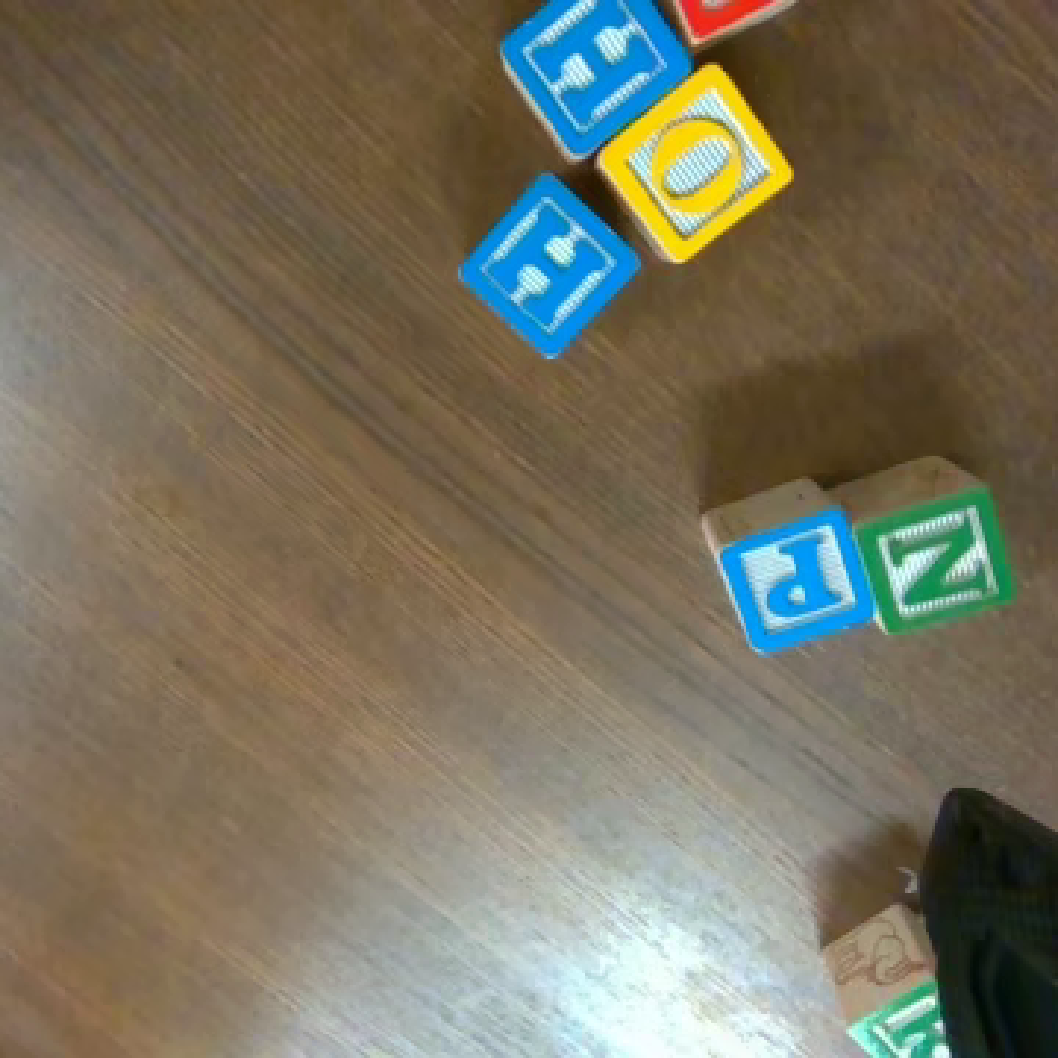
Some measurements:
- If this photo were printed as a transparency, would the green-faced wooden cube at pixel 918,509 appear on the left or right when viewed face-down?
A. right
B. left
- B. left
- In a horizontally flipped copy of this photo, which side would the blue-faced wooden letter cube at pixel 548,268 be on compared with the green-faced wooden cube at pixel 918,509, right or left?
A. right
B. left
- A. right
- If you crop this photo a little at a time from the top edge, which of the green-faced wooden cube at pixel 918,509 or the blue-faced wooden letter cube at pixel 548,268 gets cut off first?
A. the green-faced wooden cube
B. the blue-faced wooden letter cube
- B. the blue-faced wooden letter cube
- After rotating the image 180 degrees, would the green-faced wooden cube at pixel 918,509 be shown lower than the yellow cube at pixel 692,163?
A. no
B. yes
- A. no
